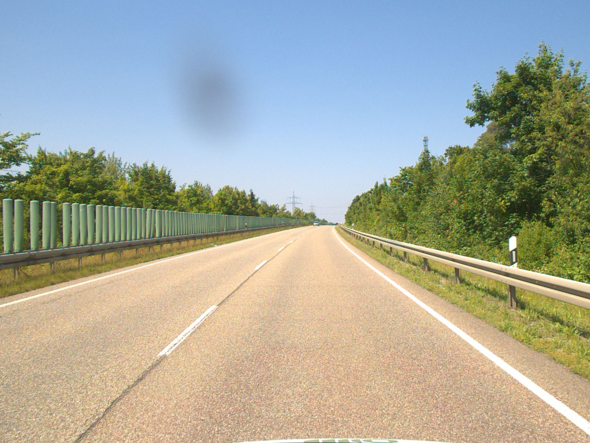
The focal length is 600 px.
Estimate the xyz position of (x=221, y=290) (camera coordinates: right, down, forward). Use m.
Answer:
(-1.59, 1.42, 12.95)

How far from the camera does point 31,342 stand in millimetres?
7574

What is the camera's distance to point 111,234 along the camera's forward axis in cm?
2155

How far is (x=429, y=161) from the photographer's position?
46.8 m

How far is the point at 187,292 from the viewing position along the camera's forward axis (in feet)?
41.5

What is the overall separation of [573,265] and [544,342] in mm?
8122

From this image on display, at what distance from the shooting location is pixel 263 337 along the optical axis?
7.83 m

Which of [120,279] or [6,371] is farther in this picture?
[120,279]

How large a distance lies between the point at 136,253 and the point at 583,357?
20136 mm

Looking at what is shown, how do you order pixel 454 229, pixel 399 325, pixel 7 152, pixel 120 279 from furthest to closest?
1. pixel 7 152
2. pixel 454 229
3. pixel 120 279
4. pixel 399 325

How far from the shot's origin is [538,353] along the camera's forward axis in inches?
273

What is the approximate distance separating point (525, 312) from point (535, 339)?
6.87 ft

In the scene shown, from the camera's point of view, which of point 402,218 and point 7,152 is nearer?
point 7,152

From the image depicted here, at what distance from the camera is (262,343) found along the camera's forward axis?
24.0 feet

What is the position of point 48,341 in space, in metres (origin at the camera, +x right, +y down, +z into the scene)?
(-3.10, 1.44, 7.64)

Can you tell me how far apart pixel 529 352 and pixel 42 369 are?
5372 millimetres

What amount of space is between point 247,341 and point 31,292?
23.1 feet

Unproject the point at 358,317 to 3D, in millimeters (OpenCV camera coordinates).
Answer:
(995, 1435, 9348)

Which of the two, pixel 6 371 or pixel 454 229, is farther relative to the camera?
pixel 454 229

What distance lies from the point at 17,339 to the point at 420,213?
1380 inches

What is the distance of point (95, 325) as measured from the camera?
8679 mm

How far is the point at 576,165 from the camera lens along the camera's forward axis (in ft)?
65.5

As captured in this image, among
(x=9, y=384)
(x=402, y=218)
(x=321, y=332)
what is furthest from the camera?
(x=402, y=218)
